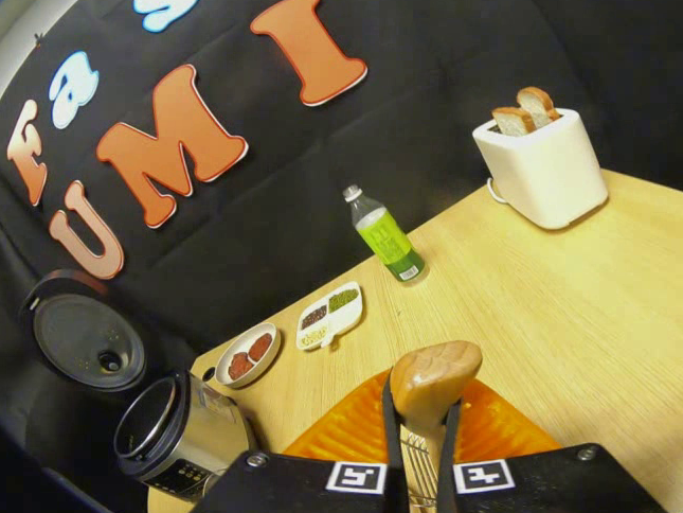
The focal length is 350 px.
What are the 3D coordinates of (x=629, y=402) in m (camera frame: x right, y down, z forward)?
(0.222, 0.151, 0.176)

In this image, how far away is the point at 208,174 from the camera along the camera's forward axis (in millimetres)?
764

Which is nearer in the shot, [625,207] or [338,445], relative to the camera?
[338,445]

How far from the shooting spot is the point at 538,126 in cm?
37.6

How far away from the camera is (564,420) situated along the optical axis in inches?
8.34

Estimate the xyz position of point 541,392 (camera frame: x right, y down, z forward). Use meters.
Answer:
(0.177, 0.154, 0.253)

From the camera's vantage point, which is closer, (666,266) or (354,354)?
(666,266)

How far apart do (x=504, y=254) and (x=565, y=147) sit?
211 millimetres

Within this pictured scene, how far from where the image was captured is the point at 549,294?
1.146ft

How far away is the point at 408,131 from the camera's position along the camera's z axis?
71.6cm

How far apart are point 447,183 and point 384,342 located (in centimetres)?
48.8

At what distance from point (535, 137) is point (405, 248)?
299 millimetres

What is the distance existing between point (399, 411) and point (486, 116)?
78.9cm

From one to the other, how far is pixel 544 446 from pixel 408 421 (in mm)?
51

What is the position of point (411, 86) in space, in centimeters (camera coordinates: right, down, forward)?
(14.3, -43.7, 66.1)

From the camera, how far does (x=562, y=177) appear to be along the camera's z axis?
364mm

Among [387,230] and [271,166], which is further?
[271,166]

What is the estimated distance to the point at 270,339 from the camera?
0.729 metres

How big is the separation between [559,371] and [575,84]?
841 mm

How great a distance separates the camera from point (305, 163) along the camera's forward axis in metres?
0.759

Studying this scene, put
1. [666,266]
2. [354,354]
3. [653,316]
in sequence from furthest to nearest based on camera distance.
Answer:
[354,354] > [666,266] > [653,316]

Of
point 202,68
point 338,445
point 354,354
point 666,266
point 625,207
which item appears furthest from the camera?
point 202,68

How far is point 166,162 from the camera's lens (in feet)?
2.438
